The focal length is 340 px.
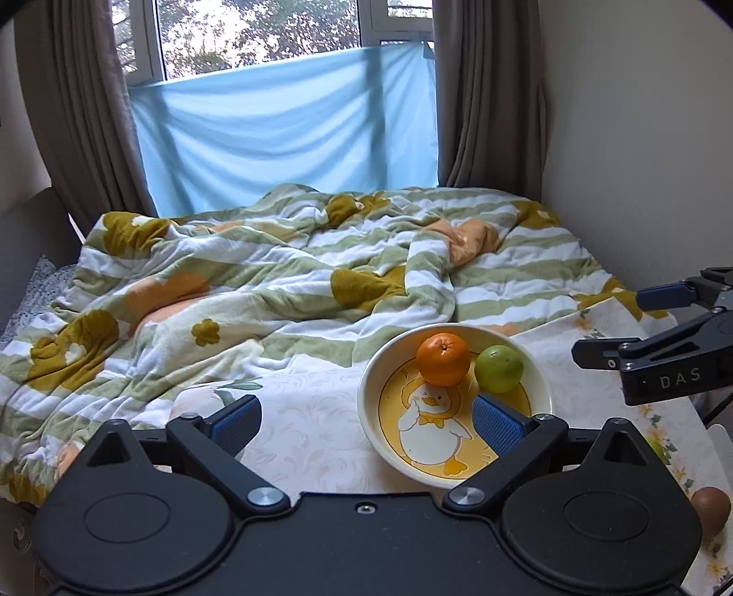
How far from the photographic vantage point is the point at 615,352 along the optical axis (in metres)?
0.148

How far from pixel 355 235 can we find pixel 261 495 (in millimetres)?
970

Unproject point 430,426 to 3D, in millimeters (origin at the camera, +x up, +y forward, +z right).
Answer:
(-103, 319, 63)

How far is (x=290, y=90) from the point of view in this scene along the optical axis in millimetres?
1115

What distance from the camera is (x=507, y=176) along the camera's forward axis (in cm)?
129.5

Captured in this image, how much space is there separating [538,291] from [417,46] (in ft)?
3.629

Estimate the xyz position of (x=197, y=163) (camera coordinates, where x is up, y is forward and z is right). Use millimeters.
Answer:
(677, 1233, -728)

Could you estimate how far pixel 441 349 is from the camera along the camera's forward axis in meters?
0.336

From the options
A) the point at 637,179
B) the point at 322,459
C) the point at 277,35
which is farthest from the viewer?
the point at 277,35

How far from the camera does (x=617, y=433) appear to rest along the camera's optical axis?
0.076 m

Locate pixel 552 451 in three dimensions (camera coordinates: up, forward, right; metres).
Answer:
(-0.036, 0.079, 0.051)

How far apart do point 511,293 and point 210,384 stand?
0.667m

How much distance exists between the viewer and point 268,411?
1.151ft

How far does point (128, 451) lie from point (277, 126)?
143.9cm

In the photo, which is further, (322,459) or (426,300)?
(426,300)

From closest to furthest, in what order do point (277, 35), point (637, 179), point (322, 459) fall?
point (322, 459), point (637, 179), point (277, 35)

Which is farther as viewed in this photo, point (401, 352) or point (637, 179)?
point (637, 179)

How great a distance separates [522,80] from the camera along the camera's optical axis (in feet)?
3.273

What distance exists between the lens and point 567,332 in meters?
0.409

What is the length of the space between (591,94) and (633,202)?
39.3cm

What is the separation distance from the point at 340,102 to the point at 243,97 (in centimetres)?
40.1

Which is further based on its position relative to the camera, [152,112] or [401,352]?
[152,112]

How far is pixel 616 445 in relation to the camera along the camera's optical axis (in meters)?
0.076
